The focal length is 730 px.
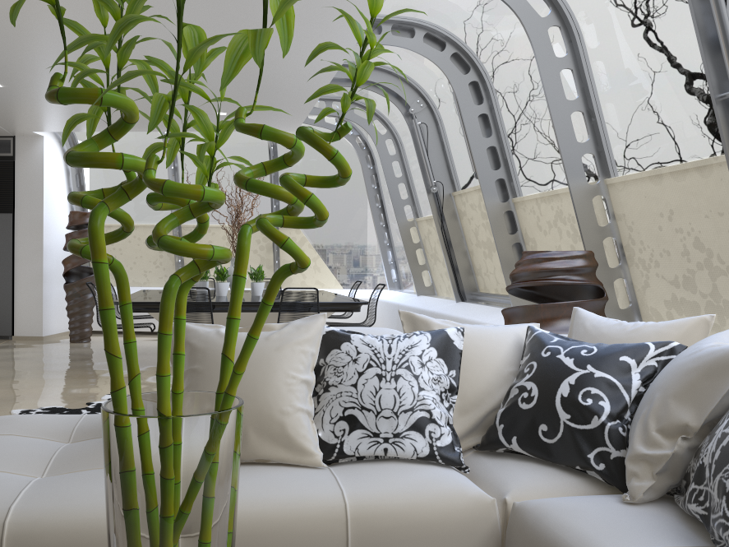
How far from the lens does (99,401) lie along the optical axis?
580cm

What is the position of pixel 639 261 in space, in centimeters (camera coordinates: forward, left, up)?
(489, -183, 8)

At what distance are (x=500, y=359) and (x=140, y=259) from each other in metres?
9.72

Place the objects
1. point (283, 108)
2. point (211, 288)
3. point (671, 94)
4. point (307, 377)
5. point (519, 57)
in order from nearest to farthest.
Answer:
point (307, 377) < point (671, 94) < point (519, 57) < point (283, 108) < point (211, 288)

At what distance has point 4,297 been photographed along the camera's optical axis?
33.6ft

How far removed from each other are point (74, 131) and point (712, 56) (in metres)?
8.51

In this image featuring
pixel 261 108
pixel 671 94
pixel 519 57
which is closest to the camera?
pixel 261 108

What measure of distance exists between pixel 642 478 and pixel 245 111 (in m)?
1.56

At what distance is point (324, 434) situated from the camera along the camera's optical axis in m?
2.45

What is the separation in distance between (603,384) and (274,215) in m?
1.71

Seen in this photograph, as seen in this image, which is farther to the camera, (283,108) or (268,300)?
(283,108)

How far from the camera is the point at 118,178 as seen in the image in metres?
11.2

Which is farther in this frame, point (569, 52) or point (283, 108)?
point (283, 108)

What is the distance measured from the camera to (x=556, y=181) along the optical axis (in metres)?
5.79

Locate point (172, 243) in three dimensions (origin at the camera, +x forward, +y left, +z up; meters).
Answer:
(0.89, 0.24, 0.04)

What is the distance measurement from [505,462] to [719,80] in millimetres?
2209

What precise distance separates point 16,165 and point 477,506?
9915 millimetres

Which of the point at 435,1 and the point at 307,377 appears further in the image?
the point at 435,1

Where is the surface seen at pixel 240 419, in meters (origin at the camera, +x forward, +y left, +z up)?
(1.04, 0.18, -0.21)

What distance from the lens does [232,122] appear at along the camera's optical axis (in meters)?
1.18

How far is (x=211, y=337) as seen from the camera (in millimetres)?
2541

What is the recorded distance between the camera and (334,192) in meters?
11.2

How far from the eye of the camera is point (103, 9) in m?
1.18
